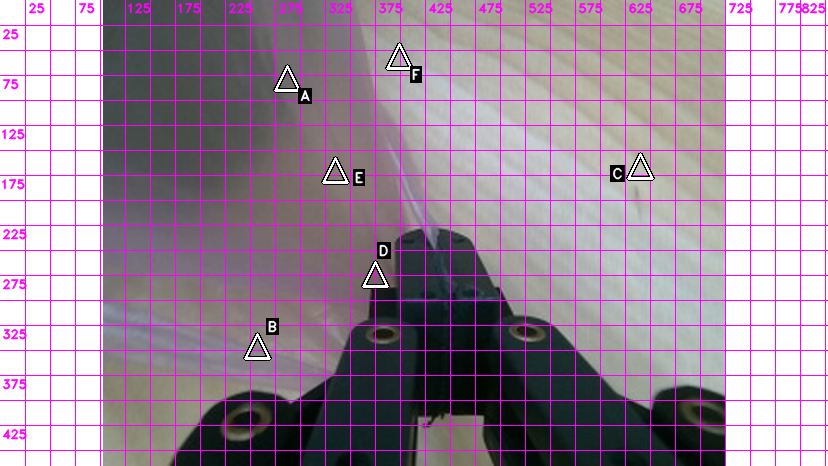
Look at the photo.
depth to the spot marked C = 5.5 inches
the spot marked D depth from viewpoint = 4.7 inches
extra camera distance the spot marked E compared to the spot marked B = 1.3 inches
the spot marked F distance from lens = 6.7 inches
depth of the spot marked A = 6.5 inches
